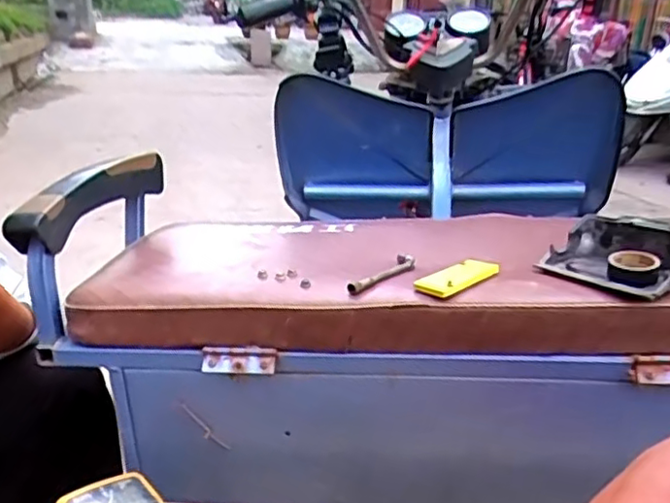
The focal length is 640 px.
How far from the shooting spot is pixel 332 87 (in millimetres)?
1109

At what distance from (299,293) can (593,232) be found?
316 mm

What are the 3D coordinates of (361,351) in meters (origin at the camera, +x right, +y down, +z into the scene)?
(0.025, 0.095, 0.606)

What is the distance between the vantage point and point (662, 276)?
57.0cm

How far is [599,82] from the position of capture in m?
1.082

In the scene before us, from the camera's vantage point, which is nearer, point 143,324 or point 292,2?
point 143,324

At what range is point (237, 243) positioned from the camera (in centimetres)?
79.0

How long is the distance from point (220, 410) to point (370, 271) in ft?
0.715

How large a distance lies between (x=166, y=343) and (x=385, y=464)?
0.832 ft

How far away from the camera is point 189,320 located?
625mm

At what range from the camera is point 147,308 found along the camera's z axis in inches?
24.65

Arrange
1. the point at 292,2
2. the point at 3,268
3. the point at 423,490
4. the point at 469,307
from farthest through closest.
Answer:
the point at 292,2, the point at 3,268, the point at 423,490, the point at 469,307

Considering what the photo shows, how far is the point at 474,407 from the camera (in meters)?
0.615

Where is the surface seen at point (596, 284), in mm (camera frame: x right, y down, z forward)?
(243, 30, 590)

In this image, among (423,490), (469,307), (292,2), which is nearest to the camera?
(469,307)

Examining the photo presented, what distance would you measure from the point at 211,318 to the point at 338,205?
719 millimetres

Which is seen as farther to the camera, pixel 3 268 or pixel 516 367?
pixel 3 268

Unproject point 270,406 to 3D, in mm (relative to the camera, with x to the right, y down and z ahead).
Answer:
(-65, 156, 642)

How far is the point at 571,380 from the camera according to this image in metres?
0.590

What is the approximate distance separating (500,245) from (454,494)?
0.339 m

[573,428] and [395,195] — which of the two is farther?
[395,195]

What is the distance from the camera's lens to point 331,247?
78.2cm

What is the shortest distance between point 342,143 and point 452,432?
2.210 ft
